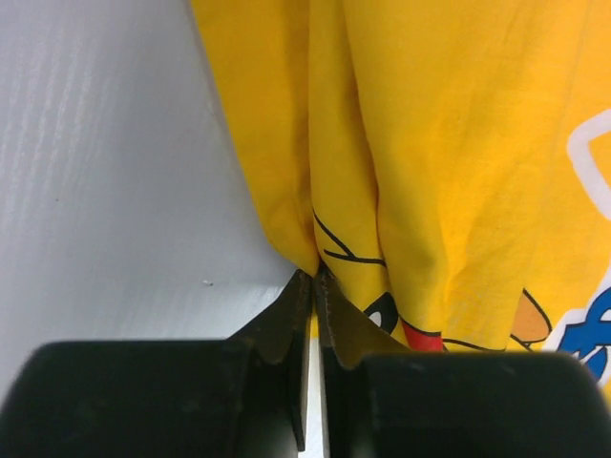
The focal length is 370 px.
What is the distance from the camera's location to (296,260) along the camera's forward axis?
136mm

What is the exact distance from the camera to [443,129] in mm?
132

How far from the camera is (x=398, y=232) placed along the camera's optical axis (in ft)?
0.44

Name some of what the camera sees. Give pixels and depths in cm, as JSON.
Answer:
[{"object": "yellow cloth", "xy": [430, 143], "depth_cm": 13.1}]

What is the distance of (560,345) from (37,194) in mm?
248

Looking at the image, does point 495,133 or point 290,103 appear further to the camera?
point 495,133

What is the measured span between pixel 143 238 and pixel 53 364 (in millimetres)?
94

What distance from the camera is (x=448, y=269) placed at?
0.496 ft

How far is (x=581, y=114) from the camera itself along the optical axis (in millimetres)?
147

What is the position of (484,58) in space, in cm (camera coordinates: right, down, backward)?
(6.0, -5.9, -12.7)

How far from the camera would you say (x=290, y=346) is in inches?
2.93

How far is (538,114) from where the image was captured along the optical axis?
5.47 inches

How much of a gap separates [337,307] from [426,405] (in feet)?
0.23

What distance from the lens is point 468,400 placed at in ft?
0.10

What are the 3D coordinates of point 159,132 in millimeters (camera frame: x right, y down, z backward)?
(-45, -29, -111)

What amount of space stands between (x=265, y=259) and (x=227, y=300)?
0.84 inches

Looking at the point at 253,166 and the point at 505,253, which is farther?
the point at 505,253

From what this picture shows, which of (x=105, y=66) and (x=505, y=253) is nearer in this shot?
(x=105, y=66)
